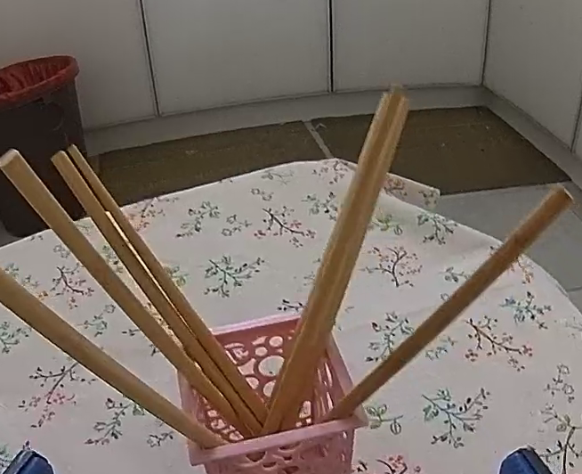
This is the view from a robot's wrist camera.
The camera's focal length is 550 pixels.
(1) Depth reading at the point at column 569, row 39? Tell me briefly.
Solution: Maybe 95.3 cm.
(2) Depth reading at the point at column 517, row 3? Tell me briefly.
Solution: Maybe 109.7 cm.
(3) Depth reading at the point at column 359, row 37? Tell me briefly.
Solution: Maybe 121.2 cm.
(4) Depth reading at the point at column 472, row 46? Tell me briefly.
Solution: Maybe 127.2 cm.
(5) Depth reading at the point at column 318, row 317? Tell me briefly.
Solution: Maybe 25.1 cm.
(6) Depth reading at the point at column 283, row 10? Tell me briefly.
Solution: Maybe 113.5 cm.
